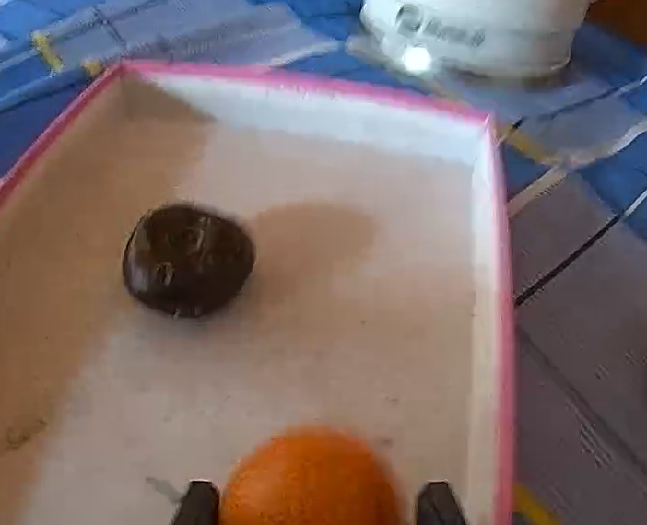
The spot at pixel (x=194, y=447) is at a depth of 15.8 cm.
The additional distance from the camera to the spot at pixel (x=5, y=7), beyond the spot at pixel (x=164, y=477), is 27.9 cm.
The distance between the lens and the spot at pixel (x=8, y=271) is 19.9 cm.
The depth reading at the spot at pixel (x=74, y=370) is 17.2 cm.
